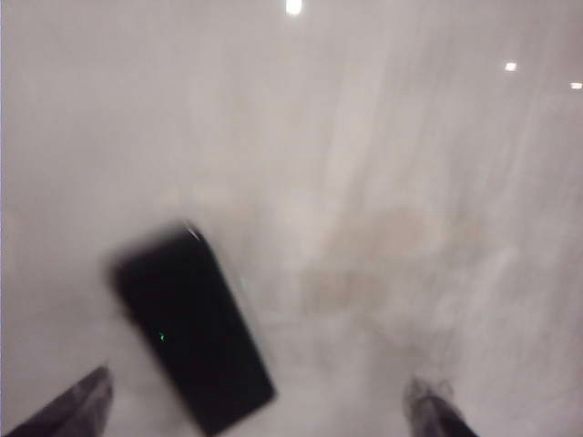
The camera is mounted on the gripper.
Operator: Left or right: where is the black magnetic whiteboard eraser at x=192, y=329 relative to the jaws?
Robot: Left.
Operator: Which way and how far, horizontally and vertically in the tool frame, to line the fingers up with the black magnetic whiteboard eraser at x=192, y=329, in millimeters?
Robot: Left by 57 mm, down by 101 mm.
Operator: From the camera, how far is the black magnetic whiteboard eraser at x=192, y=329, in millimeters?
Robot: ~251 mm.
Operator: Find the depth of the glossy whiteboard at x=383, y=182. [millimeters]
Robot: ~282 mm.
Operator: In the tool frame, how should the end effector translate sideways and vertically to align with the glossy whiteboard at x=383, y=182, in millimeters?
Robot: Right by 64 mm, down by 35 mm.
